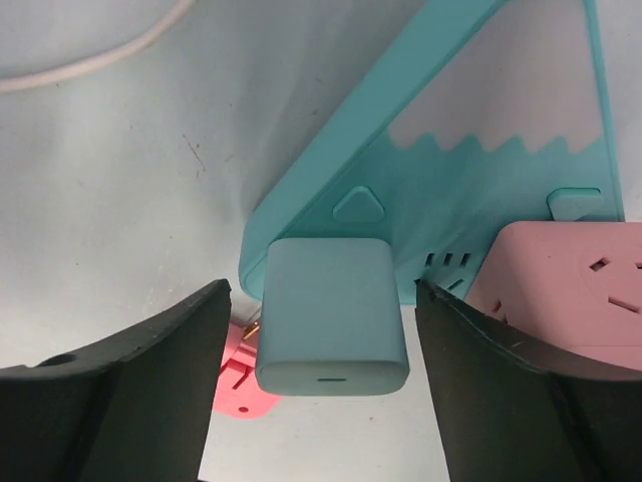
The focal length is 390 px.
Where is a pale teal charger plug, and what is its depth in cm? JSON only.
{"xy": [331, 338], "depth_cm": 10.4}
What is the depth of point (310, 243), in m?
0.12
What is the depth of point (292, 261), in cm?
11.9
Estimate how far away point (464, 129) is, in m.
0.10
